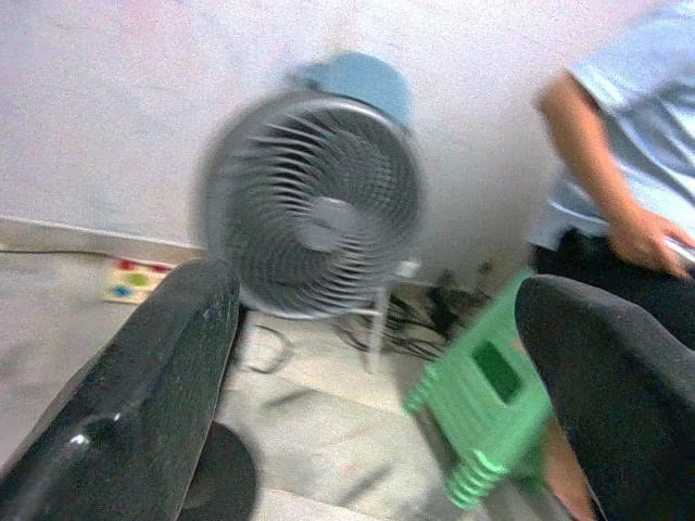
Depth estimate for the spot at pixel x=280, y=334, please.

roughly 50.8 in

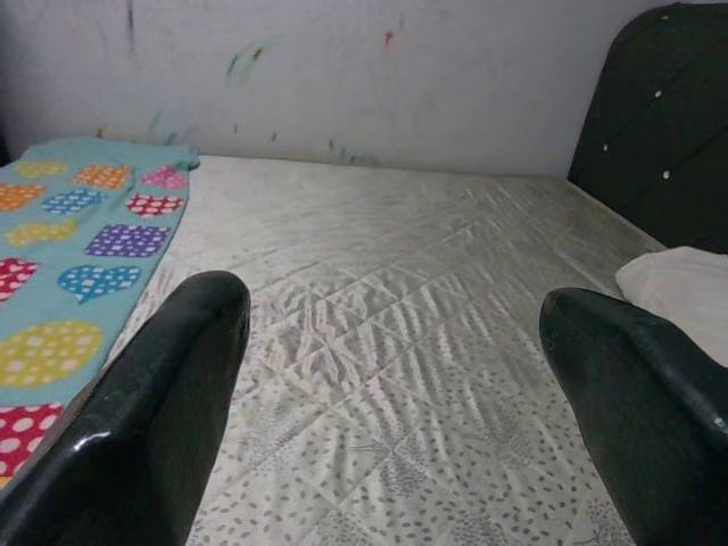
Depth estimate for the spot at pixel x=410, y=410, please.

roughly 24.5 in

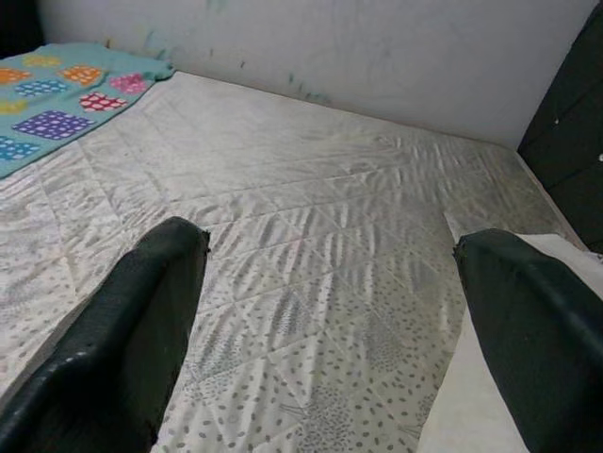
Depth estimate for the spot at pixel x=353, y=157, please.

roughly 42.5 in

